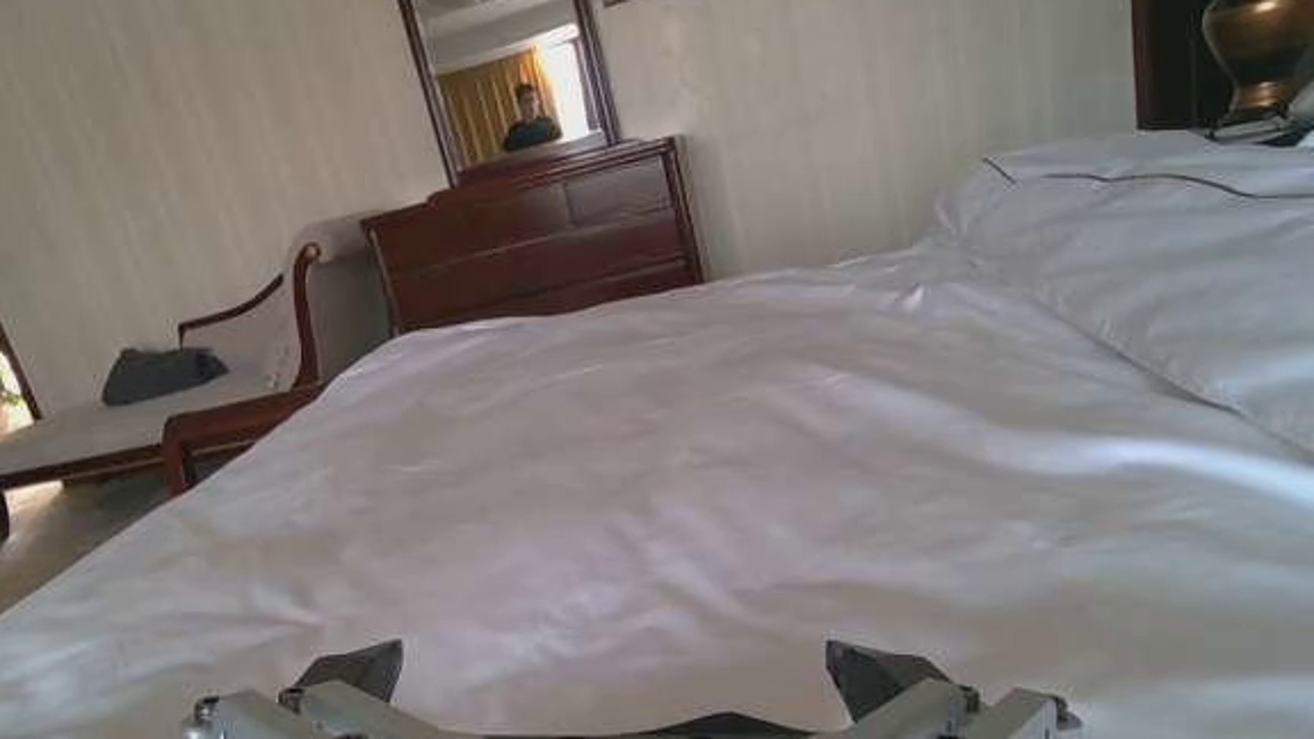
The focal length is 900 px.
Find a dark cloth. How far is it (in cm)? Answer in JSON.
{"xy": [140, 377], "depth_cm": 367.6}
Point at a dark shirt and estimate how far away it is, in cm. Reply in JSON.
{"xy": [530, 133], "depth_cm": 343.5}
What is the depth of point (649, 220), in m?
3.051
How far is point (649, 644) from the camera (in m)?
0.549
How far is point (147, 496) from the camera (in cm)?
367.1
